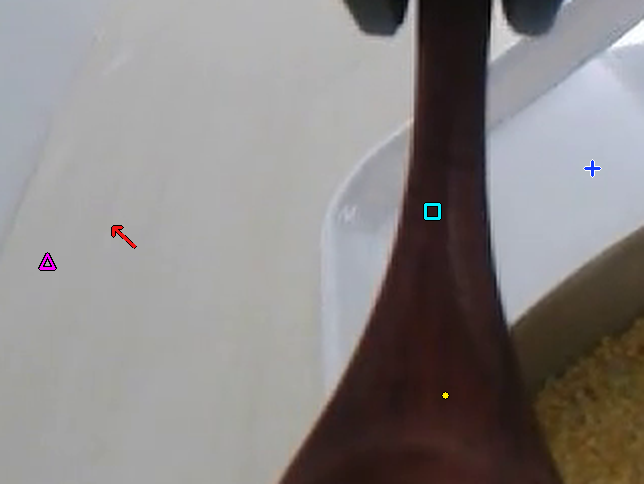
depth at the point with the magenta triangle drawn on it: 56 centimeters
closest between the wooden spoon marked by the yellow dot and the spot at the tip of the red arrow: the wooden spoon marked by the yellow dot
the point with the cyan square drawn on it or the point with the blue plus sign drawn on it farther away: the point with the blue plus sign drawn on it
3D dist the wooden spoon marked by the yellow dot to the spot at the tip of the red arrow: 43 centimeters
